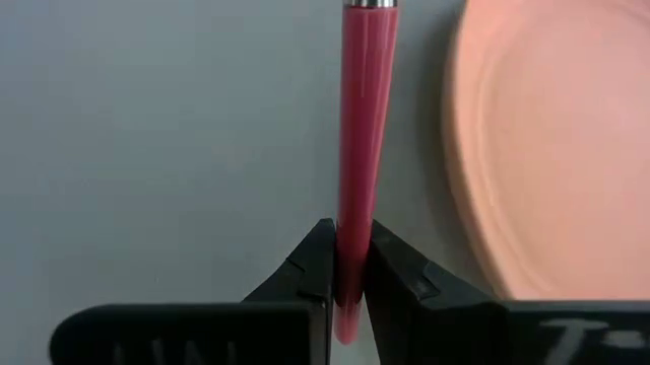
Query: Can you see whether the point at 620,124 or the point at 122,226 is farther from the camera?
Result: The point at 620,124
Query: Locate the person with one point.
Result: Not in the image
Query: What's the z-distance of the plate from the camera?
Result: 16.7 cm
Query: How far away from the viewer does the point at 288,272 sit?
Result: 7.0 cm
